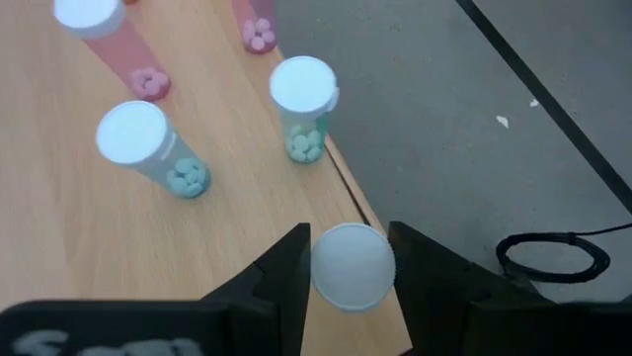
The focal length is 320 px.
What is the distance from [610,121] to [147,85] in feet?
5.707

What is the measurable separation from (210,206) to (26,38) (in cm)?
17.0

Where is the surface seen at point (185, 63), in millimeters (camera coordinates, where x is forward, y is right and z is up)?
(201, -84, 73)

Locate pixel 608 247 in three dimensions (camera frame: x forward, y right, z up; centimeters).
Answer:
(111.8, 103.1, -23.9)

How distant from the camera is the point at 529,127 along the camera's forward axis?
1283mm

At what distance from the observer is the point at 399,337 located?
155 millimetres

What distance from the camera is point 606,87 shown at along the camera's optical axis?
1.361 metres

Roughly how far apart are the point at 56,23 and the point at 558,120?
159.8 cm

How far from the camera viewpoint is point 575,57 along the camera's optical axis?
1409 mm

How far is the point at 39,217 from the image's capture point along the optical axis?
17.0cm

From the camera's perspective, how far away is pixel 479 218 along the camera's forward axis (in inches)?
45.62

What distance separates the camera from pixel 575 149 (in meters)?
1.253

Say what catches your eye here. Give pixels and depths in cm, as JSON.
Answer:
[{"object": "white cap", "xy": [352, 266], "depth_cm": 9.8}]

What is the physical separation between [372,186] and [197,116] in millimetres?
1046

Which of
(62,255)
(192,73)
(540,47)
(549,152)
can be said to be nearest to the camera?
(62,255)

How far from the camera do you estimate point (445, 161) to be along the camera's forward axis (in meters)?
1.229

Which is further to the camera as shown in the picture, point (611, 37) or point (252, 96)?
point (611, 37)

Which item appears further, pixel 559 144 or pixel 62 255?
pixel 559 144
